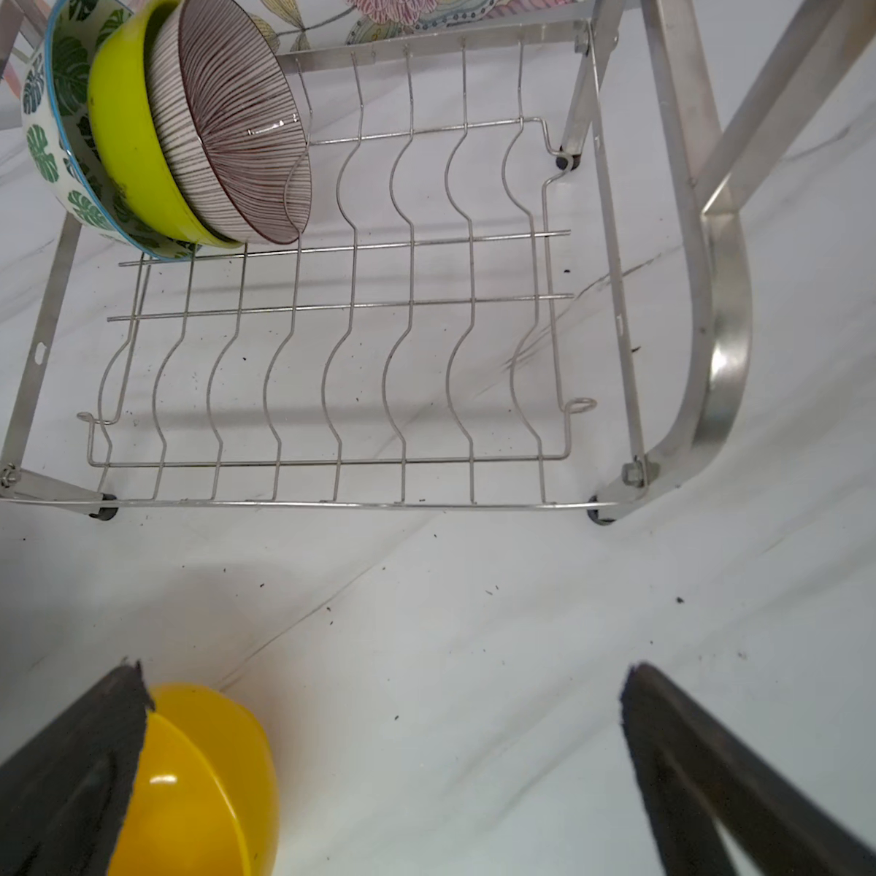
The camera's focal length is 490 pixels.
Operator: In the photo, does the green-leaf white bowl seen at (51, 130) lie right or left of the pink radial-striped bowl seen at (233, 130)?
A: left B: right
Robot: A: left
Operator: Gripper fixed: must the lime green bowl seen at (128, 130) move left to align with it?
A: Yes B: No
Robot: B: No
